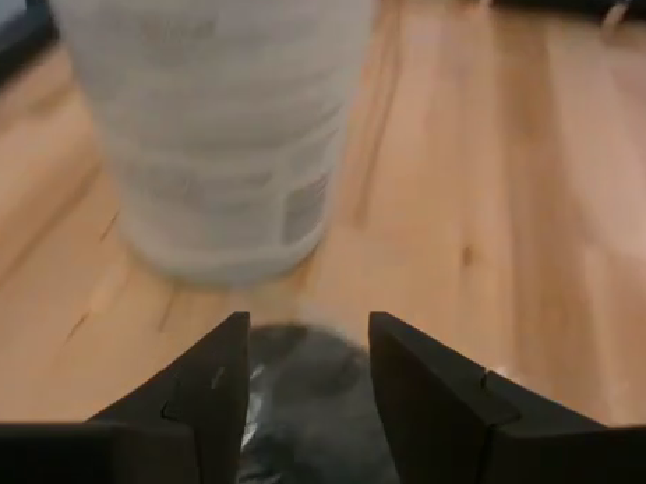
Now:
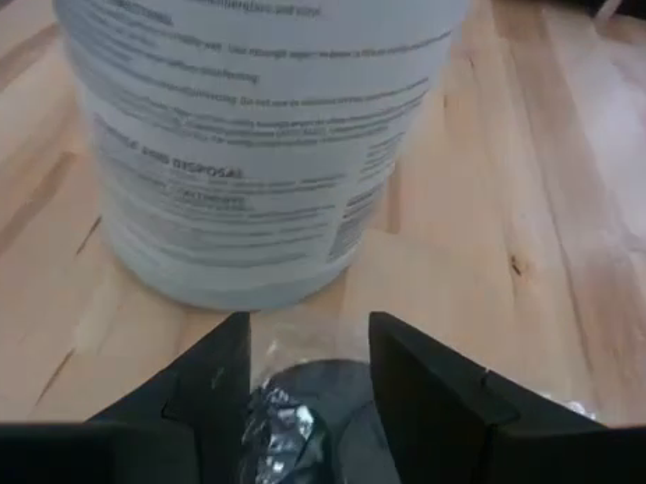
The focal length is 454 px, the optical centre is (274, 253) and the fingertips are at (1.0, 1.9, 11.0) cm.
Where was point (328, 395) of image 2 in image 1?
[291, 359]
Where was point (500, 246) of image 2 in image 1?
[455, 239]
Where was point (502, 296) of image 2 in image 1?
[451, 280]
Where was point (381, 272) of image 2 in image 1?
[345, 259]
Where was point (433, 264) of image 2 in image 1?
[391, 253]
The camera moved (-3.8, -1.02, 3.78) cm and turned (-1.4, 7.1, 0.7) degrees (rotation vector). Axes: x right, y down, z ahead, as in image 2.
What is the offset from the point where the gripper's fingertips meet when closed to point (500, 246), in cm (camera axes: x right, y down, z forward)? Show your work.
Match in image 1: (455, 239)
Lens distortion: small
Corrected for the turn = (455, 239) rotated by (1.4, -7.1, -0.7) degrees = (392, 227)
Shift in x = 392 − 500 = -108 px
Pixels from centre = 392 − 274 = 118 px
Depth = (focal length × move right − pixels from centre × move ahead) ÷ shift = (454 × (-3.8) − 118 × 3.78) ÷ (-108) = (-1725.2 − 446.04) ÷ (-108) = -2171.24 ÷ (-108) = 20.1 cm
Right of the camera = (x − centre x) × depth ÷ focal length = (500 − 274) × 20.1 ÷ 454 = 10.0 cm
Down from the camera = (y − centre y) × depth ÷ focal length = (246 − 253) × 20.1 ÷ 454 = -0.3 cm
Offset = (right, down, depth) − fingertips = (10.0, -0.3, 20.1) − (1.0, 1.9, 11.0) = (9.0, -2.2, 9.1) cm
Would the fingertips close on that exact spot? no
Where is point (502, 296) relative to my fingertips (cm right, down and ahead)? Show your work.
Match in image 1: (451, 280)
Lens distortion: small
Corrected for the turn = (451, 280) rotated by (1.4, -7.1, -0.7) degrees = (389, 266)
Shift in x = 389 − 502 = -113 px
Pixels from centre = 389 − 274 = 115 px
Depth = (focal length × move right − pixels from centre × move ahead) ÷ shift = (454 × (-3.8) − 115 × 3.78) ÷ (-113) = (-1725.2 − 434.7) ÷ (-113) = -2159.9 ÷ (-113) = 19.1 cm
Right of the camera = (x − centre x) × depth ÷ focal length = (502 − 274) × 19.1 ÷ 454 = 9.6 cm
Down from the camera = (y − centre y) × depth ÷ focal length = (296 − 253) × 19.1 ÷ 454 = 1.8 cm
Offset = (right, down, depth) − fingertips = (9.6, 1.8, 19.1) − (1.0, 1.9, 11.0) = (8.6, -0.1, 8.1) cm
Would the fingertips close on that exact spot? no
